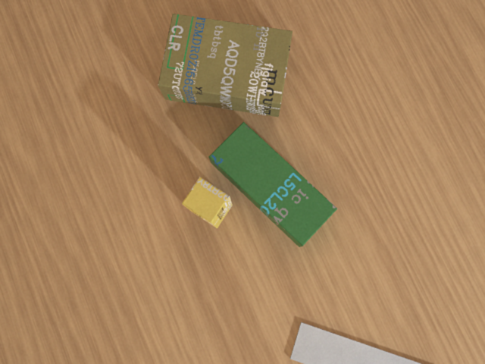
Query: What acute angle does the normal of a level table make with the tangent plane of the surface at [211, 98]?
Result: Approximately 0°.
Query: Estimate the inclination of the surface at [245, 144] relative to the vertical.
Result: Approximately 90°.
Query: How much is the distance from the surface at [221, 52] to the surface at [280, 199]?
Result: Approximately 12 centimeters.
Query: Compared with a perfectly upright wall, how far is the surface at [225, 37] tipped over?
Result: Approximately 90°.
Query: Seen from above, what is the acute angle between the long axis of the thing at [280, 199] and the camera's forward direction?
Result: Approximately 41°.
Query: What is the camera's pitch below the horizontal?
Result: Approximately 80°.
